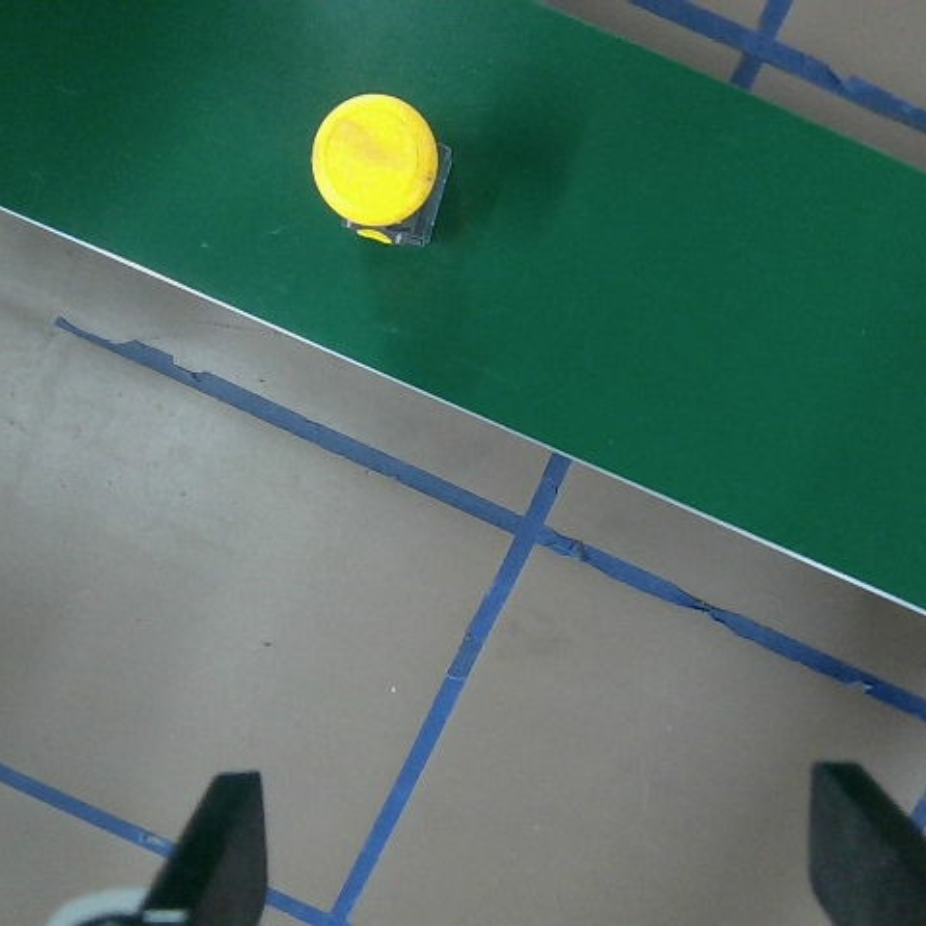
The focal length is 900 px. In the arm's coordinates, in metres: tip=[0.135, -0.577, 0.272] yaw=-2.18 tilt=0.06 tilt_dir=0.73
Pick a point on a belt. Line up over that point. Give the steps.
Belt: pixel (616, 367)
Going straight down, the gripper lands at: (523, 526)
Offset right in the image ≈ 0.036 m
Offset up in the image ≈ 0.075 m
Image right, in the arm's axes = (cos(yaw), sin(yaw)) = (cos(-2.18), sin(-2.18)) = (-0.572, -0.820)
Image up, in the arm's axes = (-sin(yaw), cos(yaw)) = (0.820, -0.572)
Move = offset right * image right + offset up * image up = 0.036 * (-0.572, -0.820) + 0.075 * (0.820, -0.572) = (0.041, -0.072) m
Goal = tip + move = (0.135, -0.577) + (0.041, -0.072) = (0.176, -0.649) m
Length of the move = sqrt(0.041^2 + (-0.072)^2) = 0.083 m
Already lined up (within 0.02 m)? 0.083 >= 0.02, so no
